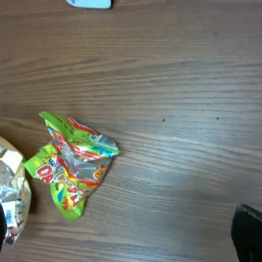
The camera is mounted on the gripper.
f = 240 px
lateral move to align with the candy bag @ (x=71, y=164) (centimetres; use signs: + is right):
-7
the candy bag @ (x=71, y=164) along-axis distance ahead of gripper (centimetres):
22
